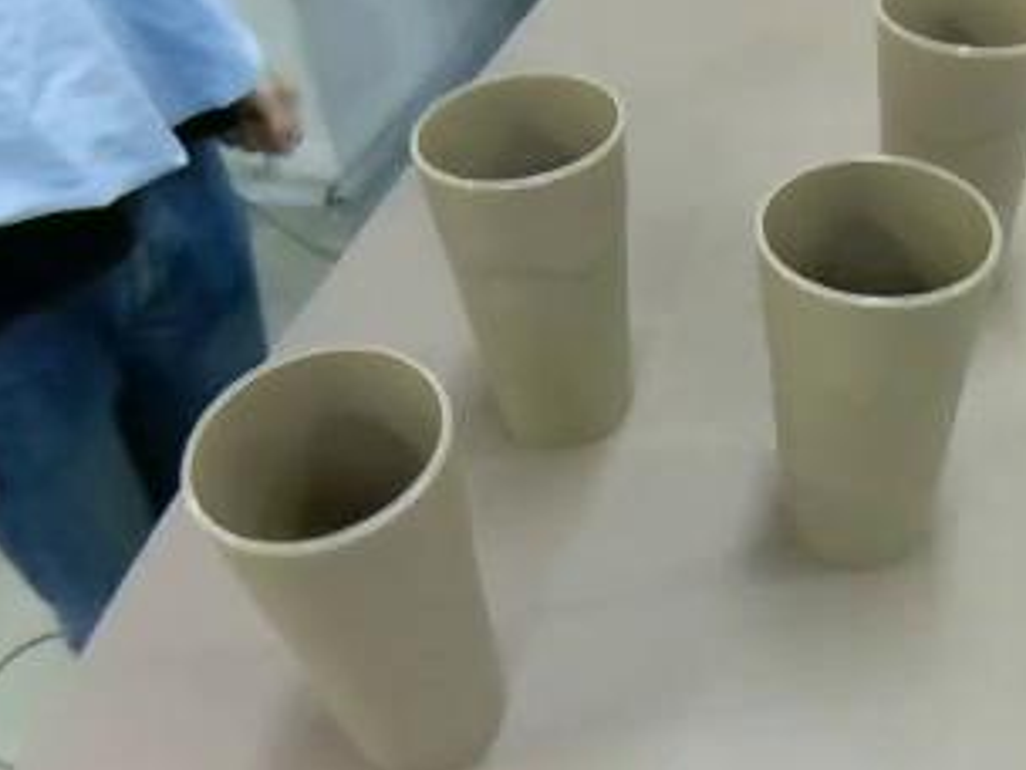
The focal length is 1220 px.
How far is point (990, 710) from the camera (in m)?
0.482
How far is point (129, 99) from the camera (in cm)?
64.9
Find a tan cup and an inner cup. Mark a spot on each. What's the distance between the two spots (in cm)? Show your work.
Tan cup: at (325, 488), depth: about 42.9 cm
Inner cup: at (872, 227), depth: about 46.7 cm
Gap in the image plane: about 22.8 cm
Depth gap = 46.7 - 42.9 = 3.8 cm
Distance = sqrt(gap in the image plane^2 + depth gap^2) = sqrt(22.8^2 + 3.8^2) = 23.1 cm
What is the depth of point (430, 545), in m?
0.375
